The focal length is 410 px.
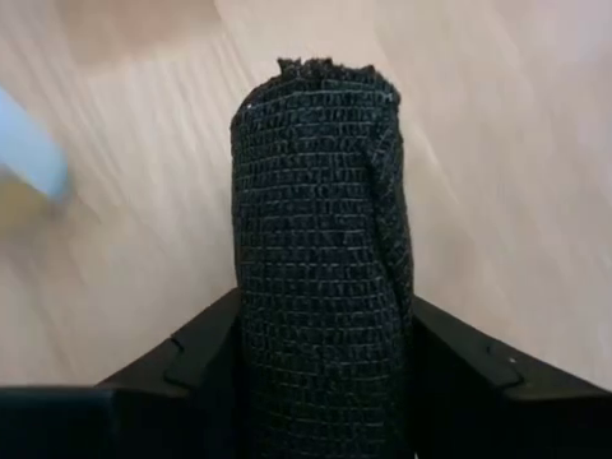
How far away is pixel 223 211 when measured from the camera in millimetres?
125

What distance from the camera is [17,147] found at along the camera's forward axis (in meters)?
0.117

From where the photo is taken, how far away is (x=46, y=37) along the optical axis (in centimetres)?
12.6

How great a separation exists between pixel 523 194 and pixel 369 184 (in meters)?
0.089

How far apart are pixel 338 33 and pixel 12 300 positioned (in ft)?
0.431

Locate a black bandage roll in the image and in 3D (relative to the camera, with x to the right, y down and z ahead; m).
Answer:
[323, 230], at (0.003, 0.000, 0.076)

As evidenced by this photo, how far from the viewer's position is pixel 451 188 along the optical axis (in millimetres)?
140

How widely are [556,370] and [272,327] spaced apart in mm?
46

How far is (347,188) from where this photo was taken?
0.077 metres

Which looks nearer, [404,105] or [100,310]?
[100,310]

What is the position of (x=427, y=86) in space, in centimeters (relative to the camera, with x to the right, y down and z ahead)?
(4.1, -4.9, 14.6)

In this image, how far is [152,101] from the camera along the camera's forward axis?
0.419ft

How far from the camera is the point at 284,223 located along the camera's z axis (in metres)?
0.078

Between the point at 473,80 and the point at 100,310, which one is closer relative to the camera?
the point at 100,310

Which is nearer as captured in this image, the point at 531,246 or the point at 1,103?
the point at 1,103

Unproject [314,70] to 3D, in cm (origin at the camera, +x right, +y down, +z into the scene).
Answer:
(0.1, -3.0, 8.0)

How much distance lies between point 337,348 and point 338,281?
1.2 centimetres

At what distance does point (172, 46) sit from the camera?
13.2 centimetres
